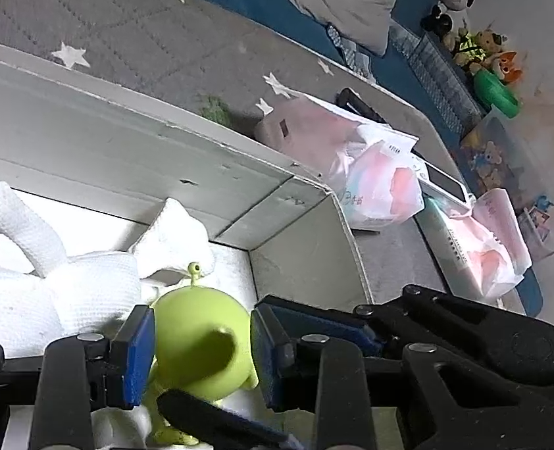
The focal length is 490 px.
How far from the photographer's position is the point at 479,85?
199.2cm

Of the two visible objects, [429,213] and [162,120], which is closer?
[162,120]

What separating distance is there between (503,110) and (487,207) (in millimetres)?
1723

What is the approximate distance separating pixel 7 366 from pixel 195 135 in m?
0.137

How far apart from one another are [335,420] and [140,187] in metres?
0.171

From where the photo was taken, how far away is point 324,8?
170.8 cm

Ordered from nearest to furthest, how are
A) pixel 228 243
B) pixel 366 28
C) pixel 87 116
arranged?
pixel 87 116
pixel 228 243
pixel 366 28

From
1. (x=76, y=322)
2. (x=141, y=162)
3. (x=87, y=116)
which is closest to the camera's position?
(x=76, y=322)

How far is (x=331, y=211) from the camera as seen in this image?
0.257 m

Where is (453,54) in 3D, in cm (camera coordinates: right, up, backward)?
(87.0, 79.7, -215.8)

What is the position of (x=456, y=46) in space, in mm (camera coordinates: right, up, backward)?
(891, 839, -2150)

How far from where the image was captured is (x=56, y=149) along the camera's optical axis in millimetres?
188

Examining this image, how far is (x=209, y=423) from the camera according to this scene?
0.142 meters

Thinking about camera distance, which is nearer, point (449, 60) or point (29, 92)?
point (29, 92)

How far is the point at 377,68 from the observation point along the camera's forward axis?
1.851m

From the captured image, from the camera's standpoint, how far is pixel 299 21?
158.3cm

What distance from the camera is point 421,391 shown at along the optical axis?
3.28 inches

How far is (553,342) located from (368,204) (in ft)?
0.609

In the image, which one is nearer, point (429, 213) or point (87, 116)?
point (87, 116)

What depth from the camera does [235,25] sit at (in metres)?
0.459

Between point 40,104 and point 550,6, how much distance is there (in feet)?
8.024

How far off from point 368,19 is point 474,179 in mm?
767

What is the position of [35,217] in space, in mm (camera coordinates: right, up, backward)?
(-77, 2, -144)
